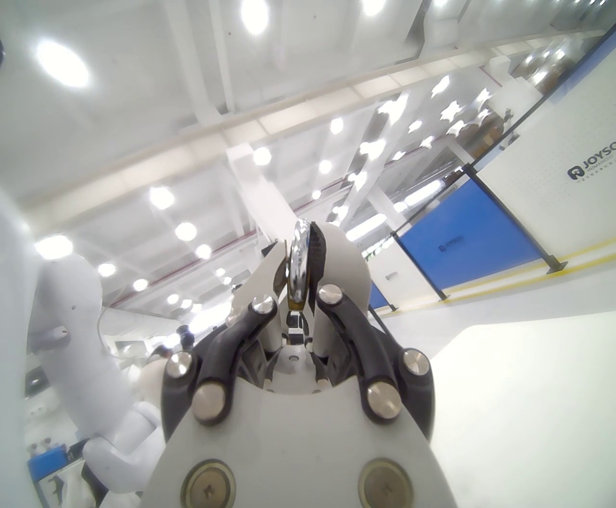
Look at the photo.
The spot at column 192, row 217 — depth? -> Somewhere near 366.9 cm.
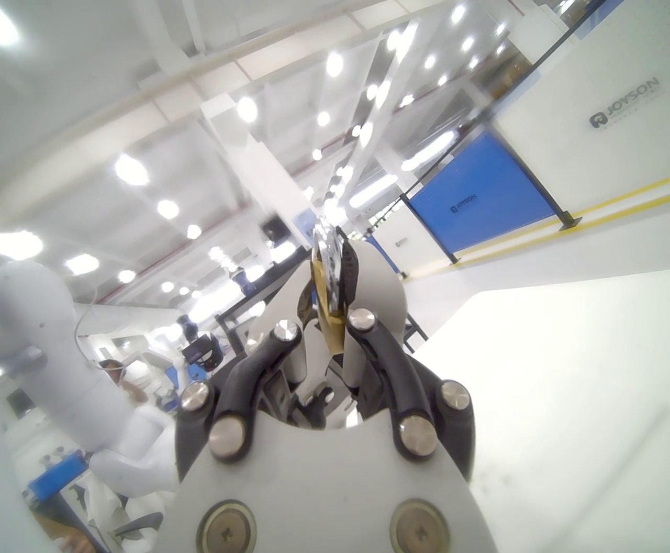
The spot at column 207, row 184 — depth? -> Somewhere near 362.6 cm.
